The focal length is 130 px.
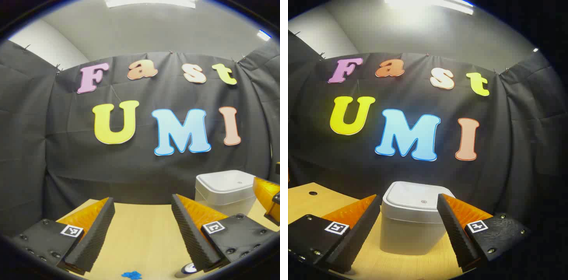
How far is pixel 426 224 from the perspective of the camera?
0.22 metres

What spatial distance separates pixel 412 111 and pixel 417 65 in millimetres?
441

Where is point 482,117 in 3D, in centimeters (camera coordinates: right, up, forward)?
(37.5, 17.4, 78.2)

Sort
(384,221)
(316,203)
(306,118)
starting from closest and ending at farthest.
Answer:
1. (384,221)
2. (316,203)
3. (306,118)

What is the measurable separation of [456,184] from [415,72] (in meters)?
0.87

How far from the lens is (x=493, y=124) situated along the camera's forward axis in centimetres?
78.6

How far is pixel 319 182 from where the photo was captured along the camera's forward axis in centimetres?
54.1

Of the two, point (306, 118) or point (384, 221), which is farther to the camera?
point (306, 118)

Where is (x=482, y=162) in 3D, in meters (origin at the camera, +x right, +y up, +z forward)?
(0.359, -0.159, 0.743)

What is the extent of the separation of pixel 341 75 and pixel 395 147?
0.73 m

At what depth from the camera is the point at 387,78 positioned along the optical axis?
710mm

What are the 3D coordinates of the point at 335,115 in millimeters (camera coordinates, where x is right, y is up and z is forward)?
(-569, 185, 602)

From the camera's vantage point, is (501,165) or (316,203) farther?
(501,165)

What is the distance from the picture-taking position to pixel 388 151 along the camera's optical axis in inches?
25.12

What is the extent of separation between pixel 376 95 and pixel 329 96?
352 millimetres

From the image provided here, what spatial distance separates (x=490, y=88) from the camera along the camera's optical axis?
0.85m

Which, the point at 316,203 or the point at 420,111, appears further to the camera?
the point at 420,111

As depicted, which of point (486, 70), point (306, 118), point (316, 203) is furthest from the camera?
point (486, 70)

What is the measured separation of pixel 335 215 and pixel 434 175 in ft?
2.11

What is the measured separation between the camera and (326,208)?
328 millimetres

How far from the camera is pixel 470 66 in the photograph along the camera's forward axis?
2.813 ft

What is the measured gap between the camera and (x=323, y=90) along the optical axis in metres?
0.59

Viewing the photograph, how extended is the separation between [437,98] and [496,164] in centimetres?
63.0
